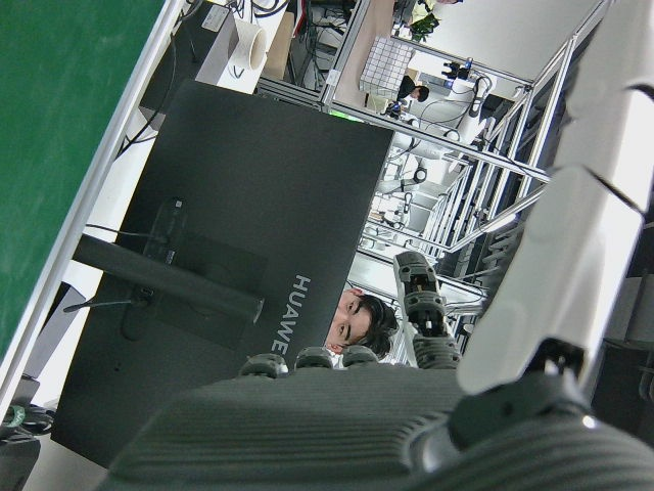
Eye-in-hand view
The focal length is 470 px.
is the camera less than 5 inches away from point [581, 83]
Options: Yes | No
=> Yes
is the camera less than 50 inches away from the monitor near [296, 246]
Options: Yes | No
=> Yes
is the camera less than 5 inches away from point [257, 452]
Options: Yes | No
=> Yes
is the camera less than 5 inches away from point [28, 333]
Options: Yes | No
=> No
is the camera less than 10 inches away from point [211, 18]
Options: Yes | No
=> No
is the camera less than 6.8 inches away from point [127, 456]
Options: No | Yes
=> Yes
